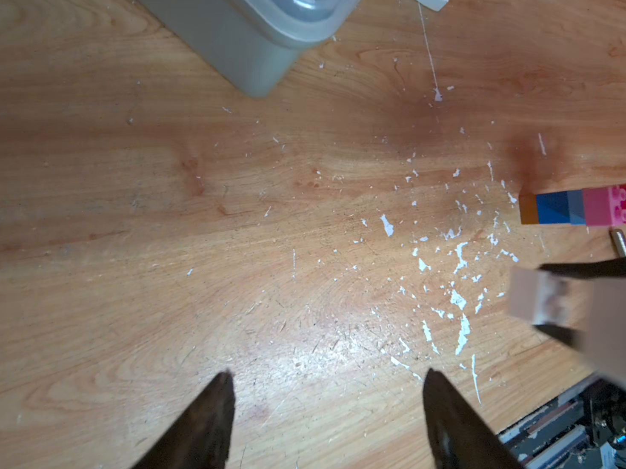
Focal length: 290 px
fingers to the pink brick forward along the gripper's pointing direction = 15.8 cm.
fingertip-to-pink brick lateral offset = 23.9 cm right.
